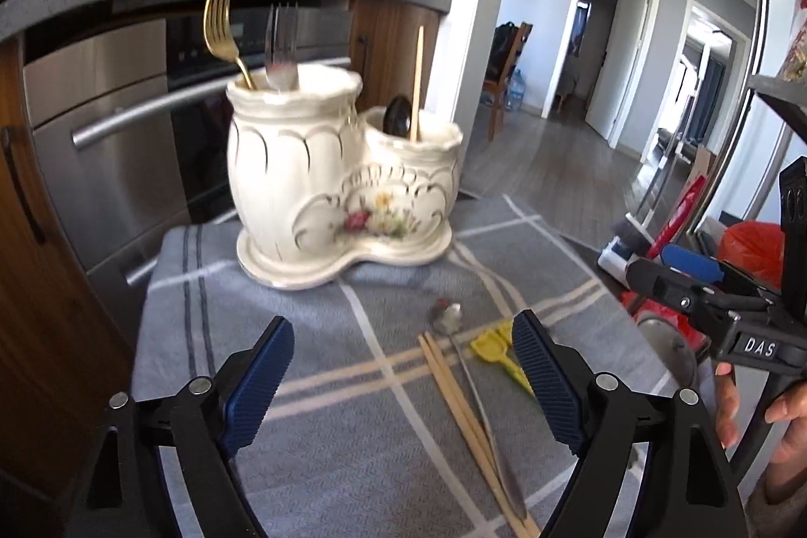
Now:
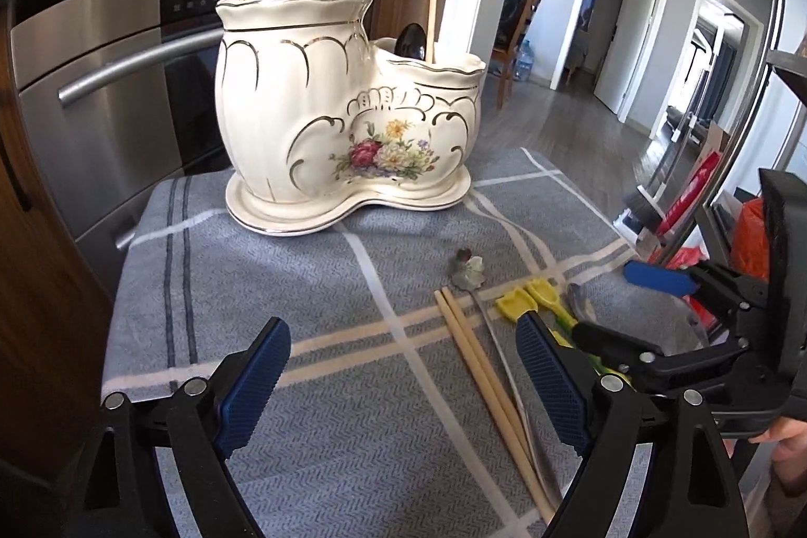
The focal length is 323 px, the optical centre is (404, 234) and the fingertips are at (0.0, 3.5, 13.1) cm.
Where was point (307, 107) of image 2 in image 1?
[309, 188]
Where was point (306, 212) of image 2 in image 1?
[308, 268]
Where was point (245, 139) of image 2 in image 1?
[256, 210]
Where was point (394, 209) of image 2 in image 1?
[383, 265]
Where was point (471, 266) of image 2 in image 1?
[450, 313]
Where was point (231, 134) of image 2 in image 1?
[244, 205]
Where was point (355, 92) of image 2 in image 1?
[349, 172]
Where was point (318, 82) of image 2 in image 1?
[317, 168]
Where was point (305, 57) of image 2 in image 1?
[306, 147]
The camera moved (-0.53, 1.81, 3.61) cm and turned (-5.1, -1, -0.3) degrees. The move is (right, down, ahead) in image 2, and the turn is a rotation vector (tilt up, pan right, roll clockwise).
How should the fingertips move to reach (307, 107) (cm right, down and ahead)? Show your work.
In image 1: (309, 188)
Lens distortion: too large to triangulate
Depth ≈ 14.0 cm
Right of the camera ≈ -4.6 cm
Down from the camera ≈ -6.0 cm
Offset = (right, down, depth) - fingertips = (-4.6, -6.0, 14.0) - (0.0, 3.5, 13.1) = (-4.6, -9.5, 0.9) cm
Would closing now pinch that exact spot? no
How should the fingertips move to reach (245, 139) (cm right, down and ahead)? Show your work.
In image 1: (256, 210)
Lens distortion: too large to triangulate
Depth ≈ 14.7 cm
Right of the camera ≈ -8.2 cm
Down from the camera ≈ -4.9 cm
Offset = (right, down, depth) - fingertips = (-8.2, -4.9, 14.7) - (0.0, 3.5, 13.1) = (-8.2, -8.4, 1.6) cm
Would closing now pinch that exact spot? no
